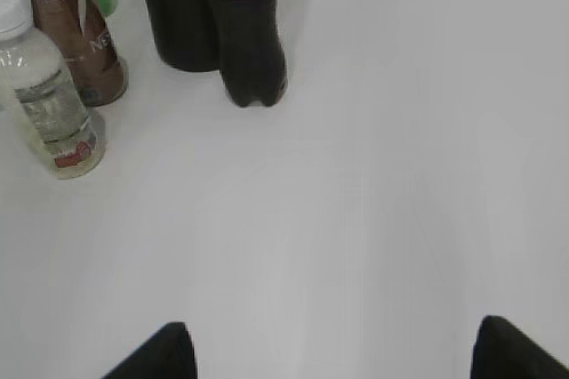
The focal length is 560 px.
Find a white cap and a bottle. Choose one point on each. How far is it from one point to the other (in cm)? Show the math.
White cap: pixel (3, 16), depth ≈ 34.6 cm
Bottle: pixel (24, 69), depth ≈ 37.2 cm
Difference across the image ≈ 2.4 cm
Depth difference = 37.2 - 34.6 = 2.6 cm
Straight-line distance = sqrt(difference across the image^2 + depth difference^2) = sqrt(2.4^2 + 2.6^2) = 3.5 cm
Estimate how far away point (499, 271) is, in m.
0.41
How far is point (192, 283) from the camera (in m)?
0.40
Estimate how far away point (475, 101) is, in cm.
51.2
